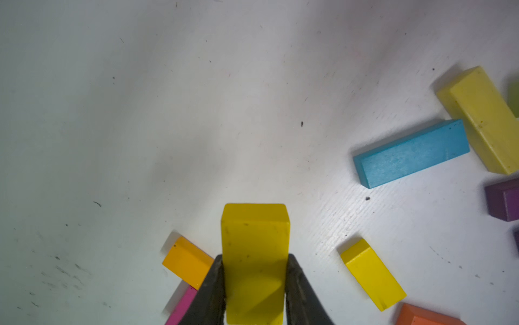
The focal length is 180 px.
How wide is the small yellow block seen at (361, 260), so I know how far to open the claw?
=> ~1.2 inches
